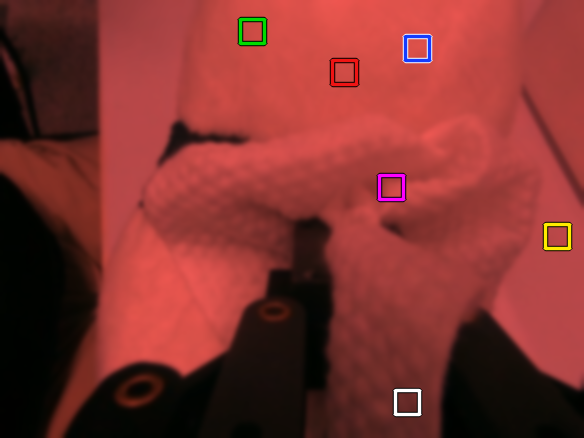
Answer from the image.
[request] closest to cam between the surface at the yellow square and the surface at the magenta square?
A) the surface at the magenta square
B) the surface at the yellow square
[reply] A
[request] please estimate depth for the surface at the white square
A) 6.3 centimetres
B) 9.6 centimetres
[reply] A
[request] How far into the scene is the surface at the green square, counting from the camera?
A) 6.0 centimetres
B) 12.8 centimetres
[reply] B
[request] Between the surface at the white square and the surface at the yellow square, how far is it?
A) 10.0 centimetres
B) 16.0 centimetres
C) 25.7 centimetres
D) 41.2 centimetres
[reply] C
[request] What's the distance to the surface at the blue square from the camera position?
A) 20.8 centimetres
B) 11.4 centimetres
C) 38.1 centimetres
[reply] B
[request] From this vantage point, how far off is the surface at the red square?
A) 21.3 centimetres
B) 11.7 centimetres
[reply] B
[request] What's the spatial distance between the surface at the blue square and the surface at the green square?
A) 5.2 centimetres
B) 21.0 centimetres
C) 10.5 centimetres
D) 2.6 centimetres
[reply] A
